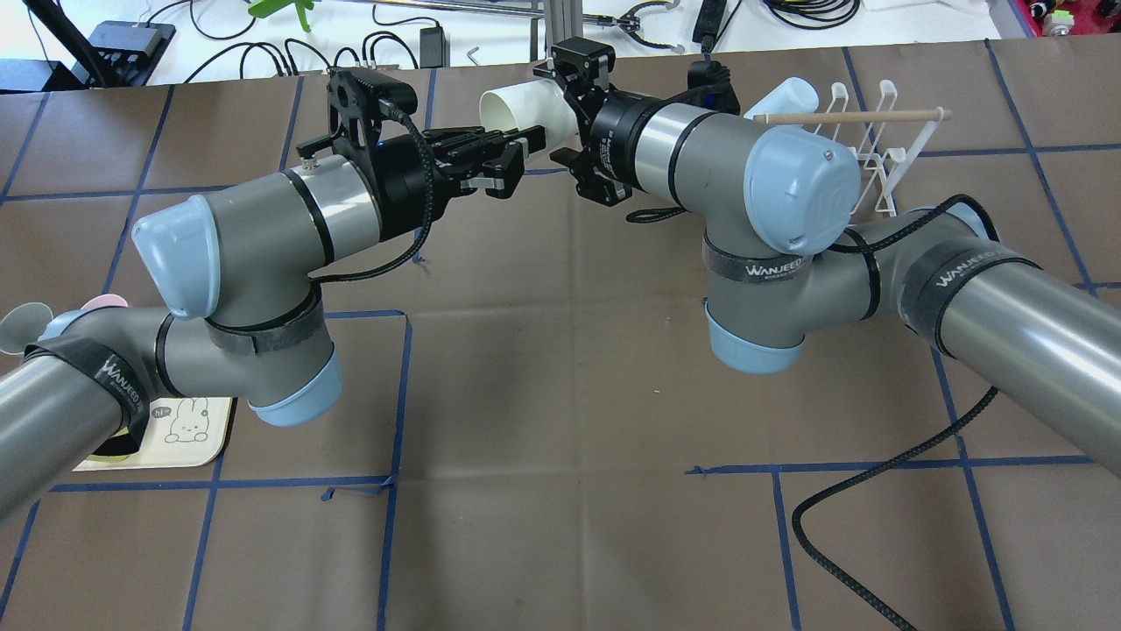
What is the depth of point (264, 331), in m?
0.442
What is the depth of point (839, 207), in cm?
39.4
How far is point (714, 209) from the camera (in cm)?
42.6
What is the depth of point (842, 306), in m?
0.458
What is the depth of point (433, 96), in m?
1.060
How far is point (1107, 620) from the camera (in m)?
0.692
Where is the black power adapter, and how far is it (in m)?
(434, 43), 1.217 m
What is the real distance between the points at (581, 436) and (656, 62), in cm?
67.1
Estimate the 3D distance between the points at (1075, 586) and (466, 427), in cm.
75.2
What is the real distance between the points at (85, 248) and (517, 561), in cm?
85.6
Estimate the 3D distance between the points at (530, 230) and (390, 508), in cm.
44.4
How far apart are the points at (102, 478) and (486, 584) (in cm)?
54.0
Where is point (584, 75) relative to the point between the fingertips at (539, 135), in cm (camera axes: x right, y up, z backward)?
4.1, 3.3, 5.8
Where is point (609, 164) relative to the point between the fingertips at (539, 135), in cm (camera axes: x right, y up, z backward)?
6.2, -4.5, 7.1
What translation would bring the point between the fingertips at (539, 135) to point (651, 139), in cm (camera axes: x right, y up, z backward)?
8.9, -3.8, 11.7
